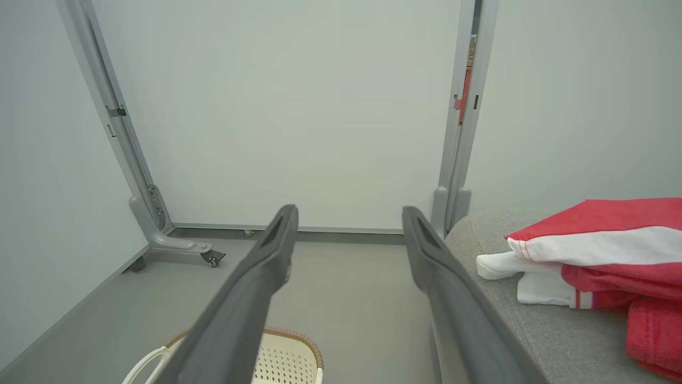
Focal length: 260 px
From where the camera sits, does the point at x=255, y=225 lie nearer than the point at x=559, y=187?
(A) No (B) Yes
A
How far is the point at x=620, y=234 from me, looking through this camera?
(A) 22.1 centimetres (B) 10.2 centimetres (C) 2.1 centimetres (D) 4.7 centimetres
A
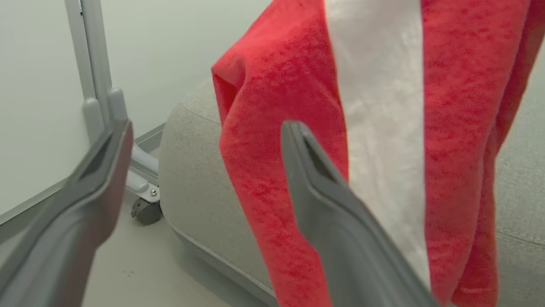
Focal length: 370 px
From where the camera sits, does the point at x=453, y=119 lie nearer than the point at x=306, y=189?
(A) Yes (B) No
B
How far is the point at x=374, y=194 from me, looking through this camera?
(A) 26.6 centimetres (B) 11.6 centimetres (C) 40.3 centimetres (D) 17.5 centimetres
D
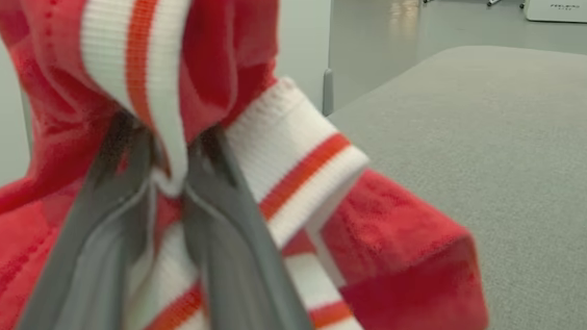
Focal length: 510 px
From where the camera sits, does the point at x=466, y=194 lie nearer than the point at x=225, y=158?
(A) Yes (B) No
B
How far is the point at x=409, y=122 from me, looking through this camera?
(A) 82.1 centimetres (B) 41.6 centimetres
A
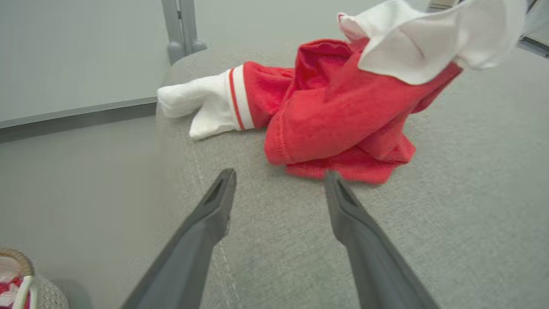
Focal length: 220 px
From where the camera sits, does the point at x=296, y=175 lie nearer than the point at x=45, y=26?
(A) Yes (B) No
A
How far is the point at x=74, y=71 from me, looking through this camera?
(A) 15.8 centimetres (B) 23.9 centimetres (C) 36.0 centimetres (D) 54.4 centimetres
D
